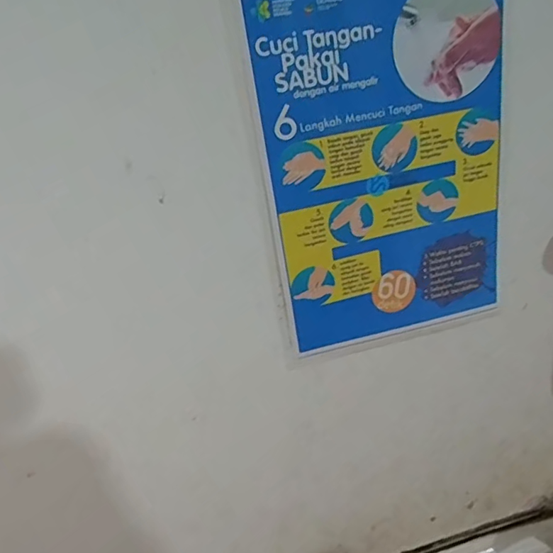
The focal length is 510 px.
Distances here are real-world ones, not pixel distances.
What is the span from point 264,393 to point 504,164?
0.312 metres

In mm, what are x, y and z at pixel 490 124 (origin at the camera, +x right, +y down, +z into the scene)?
(172, -122, 397)

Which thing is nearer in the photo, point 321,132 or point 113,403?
point 321,132

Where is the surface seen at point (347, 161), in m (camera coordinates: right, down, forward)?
(0.054, -0.088, 0.382)

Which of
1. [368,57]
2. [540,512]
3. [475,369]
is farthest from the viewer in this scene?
[540,512]

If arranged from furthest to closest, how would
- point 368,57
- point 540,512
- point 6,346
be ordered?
point 540,512
point 6,346
point 368,57

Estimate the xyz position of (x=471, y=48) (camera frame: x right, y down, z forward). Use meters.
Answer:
(0.147, -0.172, 0.371)

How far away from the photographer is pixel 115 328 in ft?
1.365

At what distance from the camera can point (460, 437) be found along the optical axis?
1.800ft

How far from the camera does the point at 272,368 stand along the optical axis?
0.449 meters

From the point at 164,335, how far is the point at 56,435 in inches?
4.53

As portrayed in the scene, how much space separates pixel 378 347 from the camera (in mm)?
460

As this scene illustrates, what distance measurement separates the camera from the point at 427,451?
54.5 cm

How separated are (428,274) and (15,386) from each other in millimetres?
344

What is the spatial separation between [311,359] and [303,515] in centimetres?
18.9

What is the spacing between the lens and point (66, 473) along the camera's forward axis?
44.6cm

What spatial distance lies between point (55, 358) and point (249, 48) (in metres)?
0.270

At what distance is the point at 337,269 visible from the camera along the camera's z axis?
1.379ft

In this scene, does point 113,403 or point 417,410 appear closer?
point 113,403

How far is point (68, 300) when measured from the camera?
405mm

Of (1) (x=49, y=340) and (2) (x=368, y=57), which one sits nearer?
(2) (x=368, y=57)

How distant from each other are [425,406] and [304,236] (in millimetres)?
236

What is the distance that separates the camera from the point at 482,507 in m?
0.599
